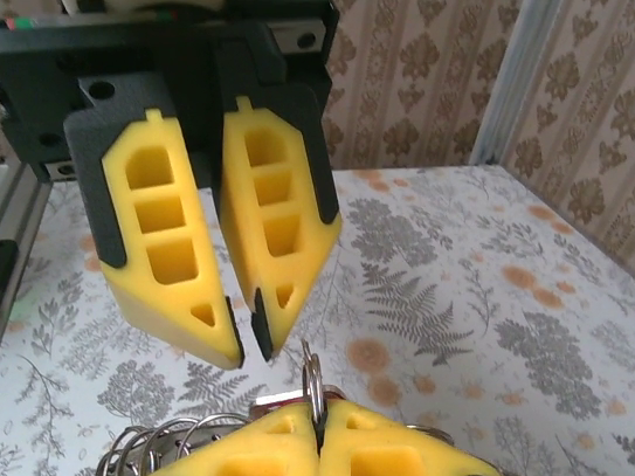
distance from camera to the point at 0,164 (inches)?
Looks like 24.9 inches.
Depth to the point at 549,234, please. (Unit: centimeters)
Maybe 63.6 centimeters.
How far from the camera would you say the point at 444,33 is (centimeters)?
The camera is 72.4 centimeters from the point at 444,33.
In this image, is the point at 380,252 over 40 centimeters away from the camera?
Yes.
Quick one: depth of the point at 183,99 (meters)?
Around 0.136 meters.
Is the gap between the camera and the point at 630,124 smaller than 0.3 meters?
No.
